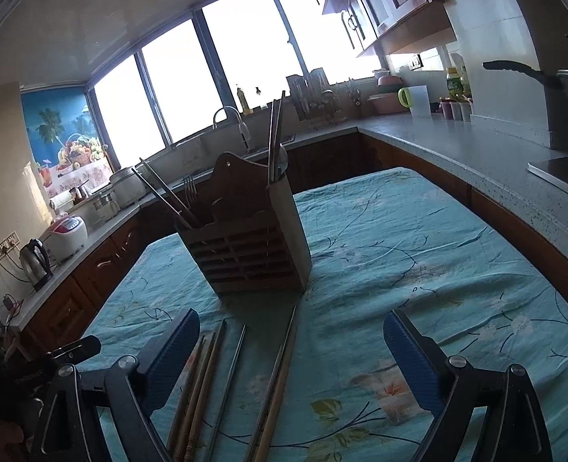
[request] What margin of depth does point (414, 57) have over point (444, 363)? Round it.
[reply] 1.02 m.
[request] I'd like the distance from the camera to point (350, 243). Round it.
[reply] 0.36 m.
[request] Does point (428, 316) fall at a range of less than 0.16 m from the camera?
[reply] No.
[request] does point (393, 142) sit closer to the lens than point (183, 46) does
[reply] Yes.
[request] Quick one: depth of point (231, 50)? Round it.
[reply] 1.58 m.
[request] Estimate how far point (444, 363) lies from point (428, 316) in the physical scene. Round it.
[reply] 0.17 m.
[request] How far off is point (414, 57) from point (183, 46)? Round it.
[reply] 1.80 m.
